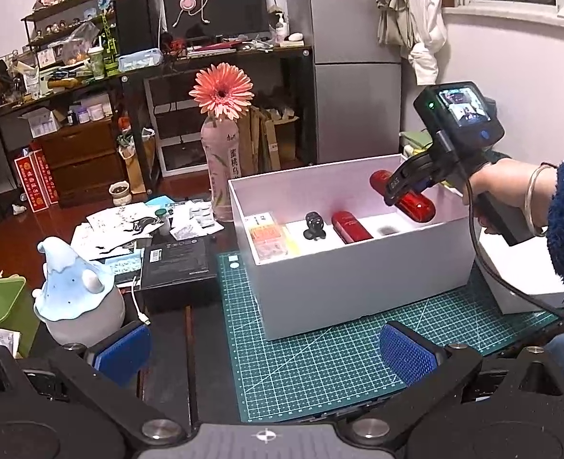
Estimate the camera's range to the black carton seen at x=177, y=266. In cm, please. 45.2 centimetres
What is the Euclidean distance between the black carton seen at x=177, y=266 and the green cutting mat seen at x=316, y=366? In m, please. 0.221 metres
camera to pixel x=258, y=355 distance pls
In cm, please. 37.4 centimetres
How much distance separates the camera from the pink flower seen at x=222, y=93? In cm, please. 52.1 centimetres
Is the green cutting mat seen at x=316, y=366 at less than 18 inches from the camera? yes
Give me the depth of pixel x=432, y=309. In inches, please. 16.2 inches
